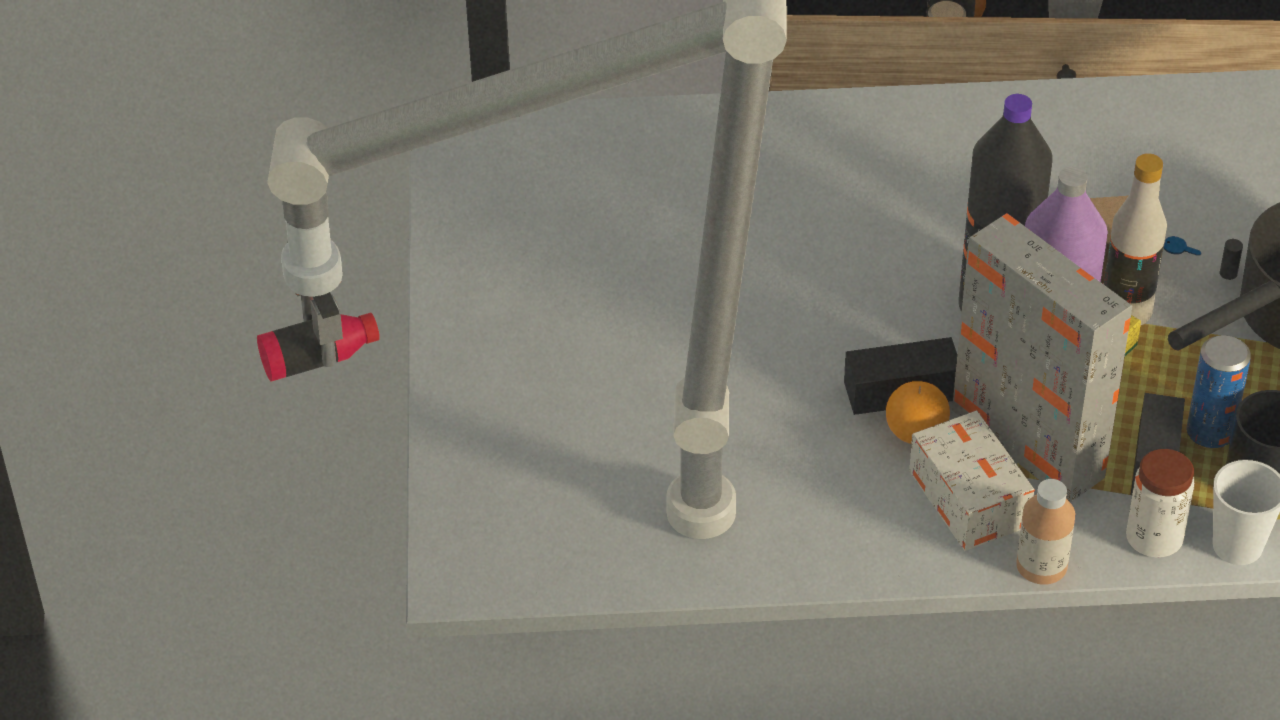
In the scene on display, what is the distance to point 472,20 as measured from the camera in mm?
4160

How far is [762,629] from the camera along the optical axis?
12.844 feet

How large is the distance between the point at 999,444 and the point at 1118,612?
0.87m

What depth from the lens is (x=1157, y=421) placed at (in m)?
3.16

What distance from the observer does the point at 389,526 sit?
4.05 meters

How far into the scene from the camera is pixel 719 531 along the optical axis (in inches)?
123.12

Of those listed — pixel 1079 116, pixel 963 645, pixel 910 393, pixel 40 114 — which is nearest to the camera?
pixel 910 393

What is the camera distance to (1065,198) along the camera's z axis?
3.06 meters

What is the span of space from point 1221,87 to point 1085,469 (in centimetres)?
70.6

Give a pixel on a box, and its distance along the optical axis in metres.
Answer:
(1040, 354), 3.056 metres

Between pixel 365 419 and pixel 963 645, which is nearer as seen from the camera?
pixel 963 645

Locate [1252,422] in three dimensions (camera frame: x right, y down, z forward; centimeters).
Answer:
(66.7, 6.8, 316.4)

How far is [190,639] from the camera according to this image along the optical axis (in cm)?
391.6

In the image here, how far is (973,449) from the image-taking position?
3131mm

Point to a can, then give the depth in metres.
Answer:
[1217, 391], 3.137 metres

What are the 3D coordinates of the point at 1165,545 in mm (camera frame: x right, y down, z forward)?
(558, 197, 3086)

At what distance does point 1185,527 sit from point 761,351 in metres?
0.53

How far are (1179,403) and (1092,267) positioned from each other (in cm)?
19.5

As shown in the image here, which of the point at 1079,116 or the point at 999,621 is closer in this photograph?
the point at 1079,116
